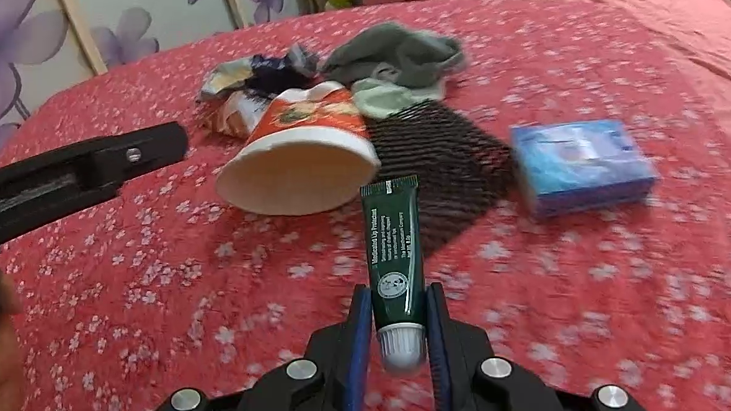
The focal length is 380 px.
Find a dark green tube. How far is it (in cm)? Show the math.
Pixel: (392, 248)
Edges: (369, 276), (422, 272)
Apparent size = √((422 − 369)² + (276 − 272)²) = 53 px
Real size ≈ 1.6 cm
Distance = focal length × real size ÷ apparent size = 380 × 1.6 ÷ 53 = 11.5 cm
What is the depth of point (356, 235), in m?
0.19
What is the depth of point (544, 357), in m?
0.13
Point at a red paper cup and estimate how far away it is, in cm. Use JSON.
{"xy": [302, 164], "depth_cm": 17.3}
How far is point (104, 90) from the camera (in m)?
0.45
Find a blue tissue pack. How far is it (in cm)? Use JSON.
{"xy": [584, 164], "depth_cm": 17.1}
